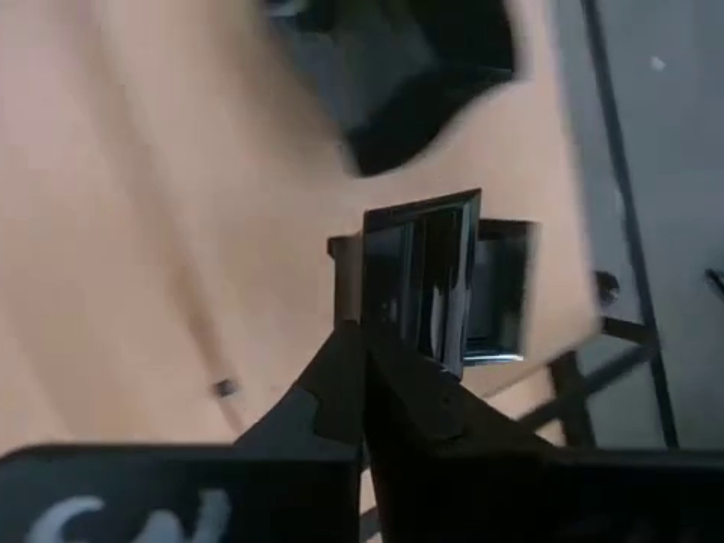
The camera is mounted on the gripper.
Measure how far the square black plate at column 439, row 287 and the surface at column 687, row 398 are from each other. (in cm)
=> About 243.1 cm.
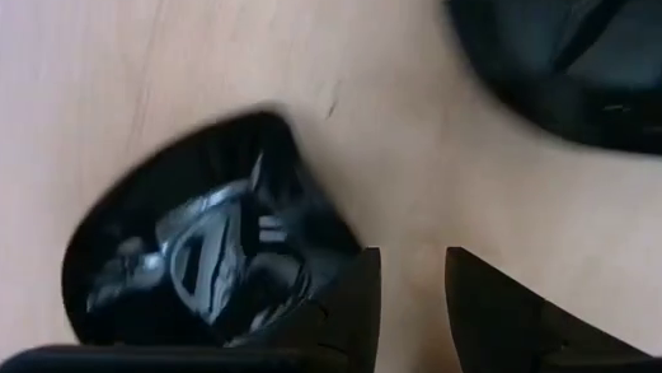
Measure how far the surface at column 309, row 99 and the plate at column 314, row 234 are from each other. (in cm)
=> About 4.4 cm.
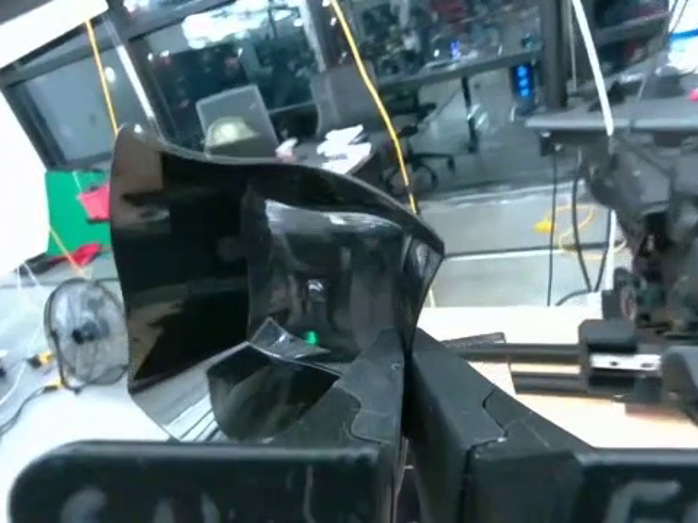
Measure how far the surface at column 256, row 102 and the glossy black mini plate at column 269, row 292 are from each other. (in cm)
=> About 357.0 cm.
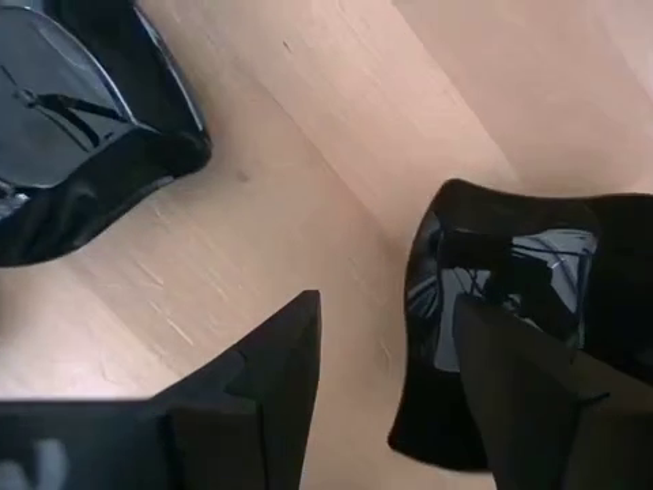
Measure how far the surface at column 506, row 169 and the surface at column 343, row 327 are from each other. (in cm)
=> About 7.9 cm.
